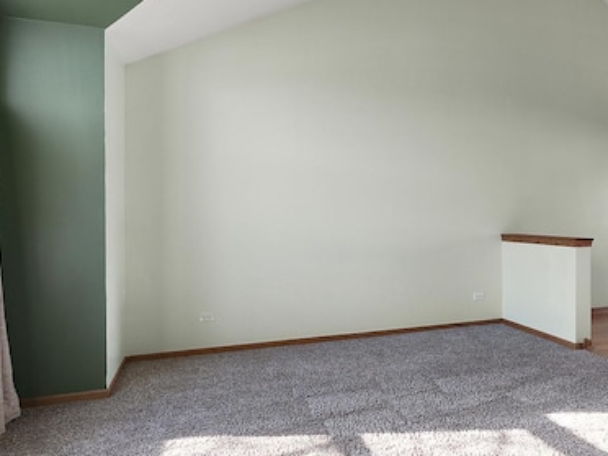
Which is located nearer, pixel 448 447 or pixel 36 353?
pixel 448 447

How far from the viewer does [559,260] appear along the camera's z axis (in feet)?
13.6

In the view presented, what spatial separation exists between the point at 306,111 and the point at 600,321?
3.86m

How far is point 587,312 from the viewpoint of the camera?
3988 mm

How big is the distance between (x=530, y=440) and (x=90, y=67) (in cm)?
337

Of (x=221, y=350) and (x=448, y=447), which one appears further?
(x=221, y=350)

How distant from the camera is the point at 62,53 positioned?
3.30 meters

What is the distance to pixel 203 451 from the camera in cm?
262

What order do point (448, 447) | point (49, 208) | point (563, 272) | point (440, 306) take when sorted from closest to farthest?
1. point (448, 447)
2. point (49, 208)
3. point (563, 272)
4. point (440, 306)

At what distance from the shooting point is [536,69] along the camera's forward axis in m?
5.11

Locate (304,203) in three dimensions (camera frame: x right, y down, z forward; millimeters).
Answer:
(28, -225, 4529)

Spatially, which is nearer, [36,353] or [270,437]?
[270,437]

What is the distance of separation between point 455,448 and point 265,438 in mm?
982

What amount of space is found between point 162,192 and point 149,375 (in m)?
1.42

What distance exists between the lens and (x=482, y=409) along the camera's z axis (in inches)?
114

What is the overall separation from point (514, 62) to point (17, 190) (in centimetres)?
461

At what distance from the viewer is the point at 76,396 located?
346 centimetres

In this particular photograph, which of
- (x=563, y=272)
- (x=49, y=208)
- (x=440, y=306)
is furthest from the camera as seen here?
(x=440, y=306)

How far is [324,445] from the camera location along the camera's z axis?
258cm

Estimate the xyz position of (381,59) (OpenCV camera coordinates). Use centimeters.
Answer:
(76, -164, 470)

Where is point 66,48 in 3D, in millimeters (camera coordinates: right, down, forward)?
(-1443, -1120, 3306)

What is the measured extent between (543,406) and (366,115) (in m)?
2.93

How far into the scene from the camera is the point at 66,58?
10.9 ft
